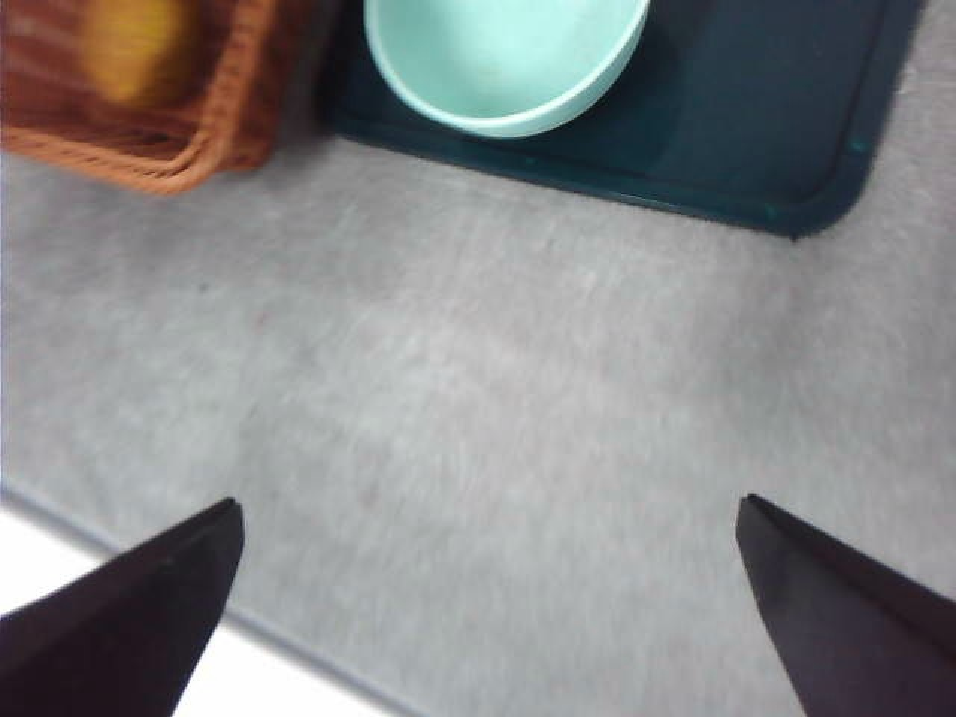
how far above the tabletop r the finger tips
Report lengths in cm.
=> 18 cm
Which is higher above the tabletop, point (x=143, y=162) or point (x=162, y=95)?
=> point (x=143, y=162)
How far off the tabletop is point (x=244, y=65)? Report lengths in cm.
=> 6 cm
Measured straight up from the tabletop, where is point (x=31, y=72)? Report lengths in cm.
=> 4 cm
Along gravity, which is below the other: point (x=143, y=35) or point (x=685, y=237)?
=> point (x=685, y=237)
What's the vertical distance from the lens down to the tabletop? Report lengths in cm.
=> 30 cm
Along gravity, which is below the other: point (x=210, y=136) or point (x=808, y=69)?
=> point (x=808, y=69)
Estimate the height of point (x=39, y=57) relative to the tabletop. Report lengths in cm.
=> 4 cm
